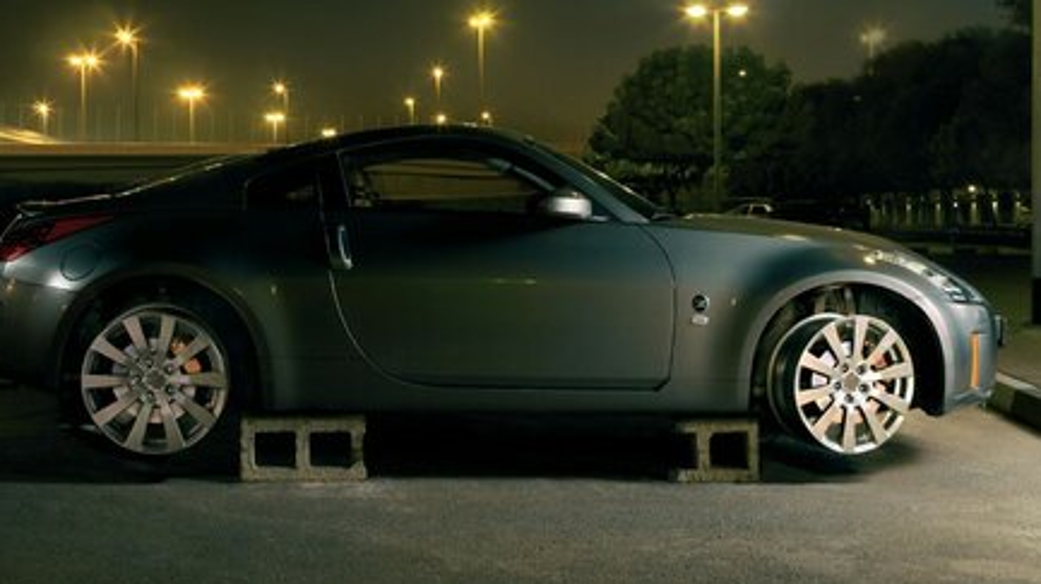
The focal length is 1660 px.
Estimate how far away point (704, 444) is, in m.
7.00
